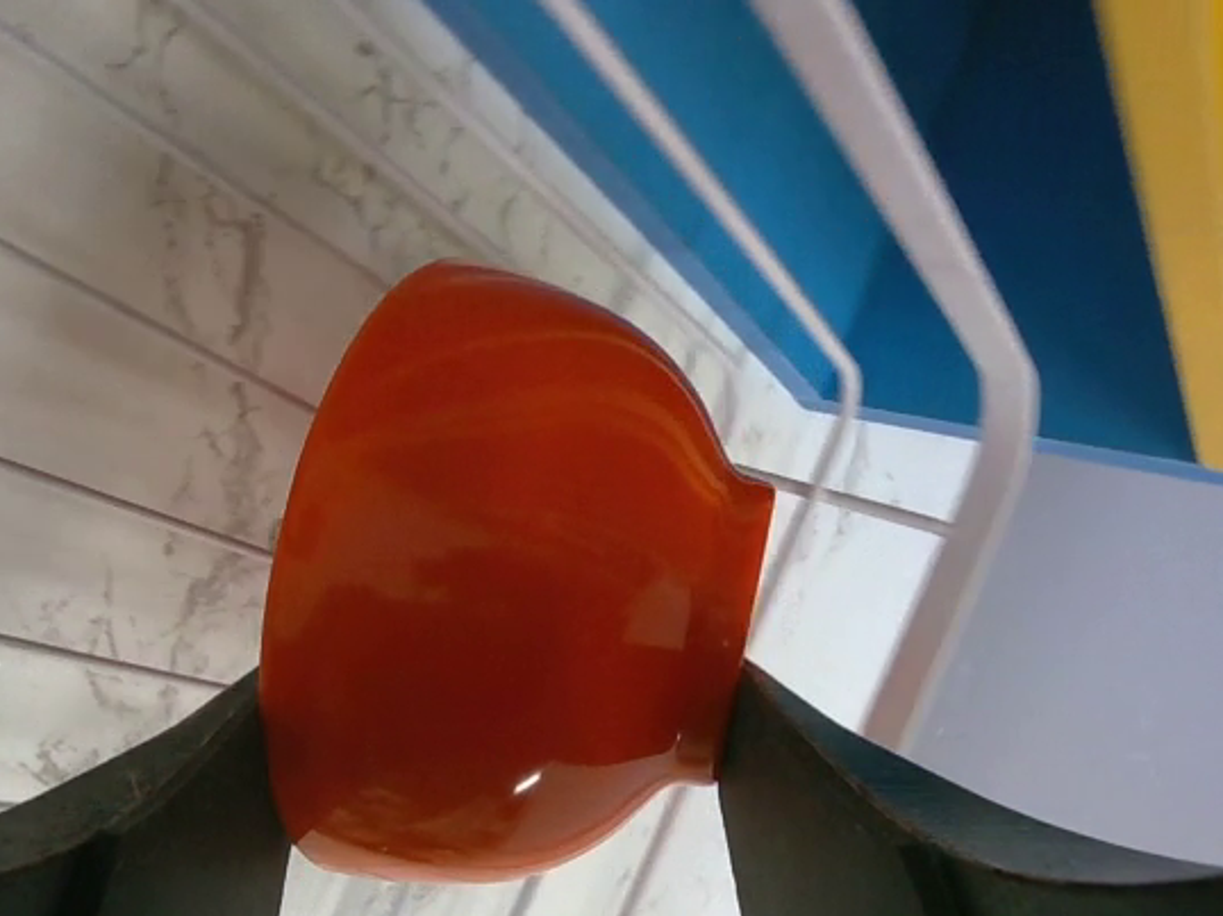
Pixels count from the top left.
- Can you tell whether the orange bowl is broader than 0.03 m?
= Yes.
